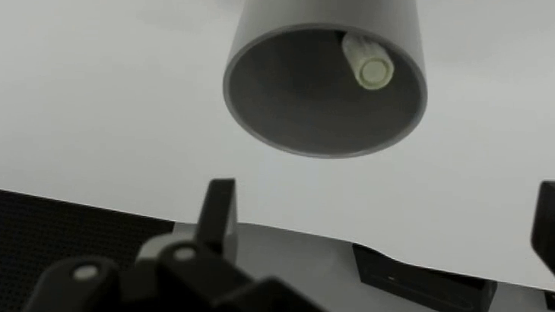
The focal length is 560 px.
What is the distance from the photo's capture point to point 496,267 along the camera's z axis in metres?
0.63

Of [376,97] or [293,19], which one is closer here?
[293,19]

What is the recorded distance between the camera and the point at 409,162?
480 millimetres

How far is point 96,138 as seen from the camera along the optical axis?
0.50 meters

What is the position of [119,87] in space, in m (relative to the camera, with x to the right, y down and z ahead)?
(-0.124, -0.054, 0.438)

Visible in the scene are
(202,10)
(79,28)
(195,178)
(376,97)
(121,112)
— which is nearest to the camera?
(376,97)

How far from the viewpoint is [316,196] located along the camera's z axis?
54.7 centimetres

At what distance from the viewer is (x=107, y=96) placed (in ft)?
1.47

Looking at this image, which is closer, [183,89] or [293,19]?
[293,19]

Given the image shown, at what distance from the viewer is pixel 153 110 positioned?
1.502 ft

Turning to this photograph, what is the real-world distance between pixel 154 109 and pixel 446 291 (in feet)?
1.90

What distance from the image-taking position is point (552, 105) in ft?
1.31

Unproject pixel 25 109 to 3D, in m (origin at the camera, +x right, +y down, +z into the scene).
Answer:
(-0.215, -0.040, 0.477)

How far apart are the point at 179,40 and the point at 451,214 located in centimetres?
31.9

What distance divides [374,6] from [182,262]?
0.14 m

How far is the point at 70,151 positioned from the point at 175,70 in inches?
6.82

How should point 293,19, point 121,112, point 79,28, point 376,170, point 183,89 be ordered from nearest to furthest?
point 293,19 → point 79,28 → point 183,89 → point 121,112 → point 376,170

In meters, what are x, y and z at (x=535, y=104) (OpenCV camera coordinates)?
(0.187, -0.038, 0.401)

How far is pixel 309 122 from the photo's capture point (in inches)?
10.26

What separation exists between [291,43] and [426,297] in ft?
2.34

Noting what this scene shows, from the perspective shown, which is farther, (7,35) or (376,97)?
(7,35)

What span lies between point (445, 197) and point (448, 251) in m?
0.12

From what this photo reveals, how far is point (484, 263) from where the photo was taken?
0.63m
